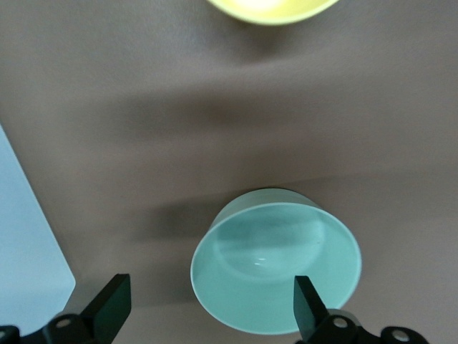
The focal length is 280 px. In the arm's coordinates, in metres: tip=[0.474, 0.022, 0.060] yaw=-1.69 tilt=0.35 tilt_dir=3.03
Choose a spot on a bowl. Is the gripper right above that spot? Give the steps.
Bowl: pixel (270, 236)
Going straight down, the gripper lands at: (217, 216)
Error right in the picture: about 0.044 m
Error up in the picture: about -0.022 m
Picture right, in the arm's axes = (cos(yaw), sin(yaw)) = (cos(-1.69), sin(-1.69)) = (-0.119, -0.993)
Picture up, in the arm's axes = (-sin(yaw), cos(yaw)) = (0.993, -0.119)
Move = error right * picture right + error up * picture up = 0.044 * (-0.119, -0.993) + (-0.022) * (0.993, -0.119) = (-0.027, -0.041) m
New position = tip + move = (0.474, 0.022) + (-0.027, -0.041) = (0.447, -0.019) m
Distance to move = sqrt((-0.027)^2 + (-0.041)^2) = 0.049 m
Lined up (within 0.02 m)? 0.049 >= 0.02, so no
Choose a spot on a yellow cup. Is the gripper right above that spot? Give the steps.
Yellow cup: pixel (265, 12)
Going straight down, the gripper lands at: (217, 216)
Error right in the picture: about 0.034 m
Error up in the picture: about 0.143 m
Picture right, in the arm's axes = (cos(yaw), sin(yaw)) = (cos(-1.69), sin(-1.69)) = (-0.119, -0.993)
Picture up, in the arm's axes = (-sin(yaw), cos(yaw)) = (0.993, -0.119)
Move = error right * picture right + error up * picture up = 0.034 * (-0.119, -0.993) + 0.143 * (0.993, -0.119) = (0.138, -0.051) m
New position = tip + move = (0.474, 0.022) + (0.138, -0.051) = (0.612, -0.029) m
Distance to move = sqrt(0.138^2 + (-0.051)^2) = 0.147 m
Lined up (within 0.02 m)? 0.147 >= 0.02, so no
